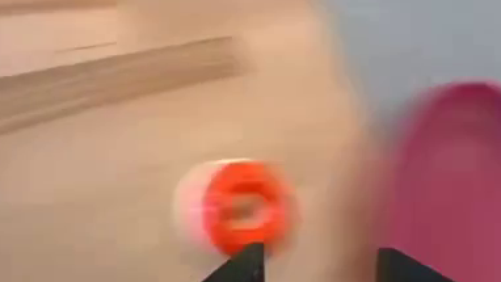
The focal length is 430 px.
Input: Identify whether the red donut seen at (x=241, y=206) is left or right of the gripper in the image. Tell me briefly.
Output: Easy: left.
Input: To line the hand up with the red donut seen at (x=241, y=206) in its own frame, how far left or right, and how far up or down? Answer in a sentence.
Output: It's 33 mm left and 21 mm down in the gripper's frame.
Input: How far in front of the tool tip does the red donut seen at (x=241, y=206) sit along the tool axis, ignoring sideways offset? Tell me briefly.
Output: Around 91 mm forward.
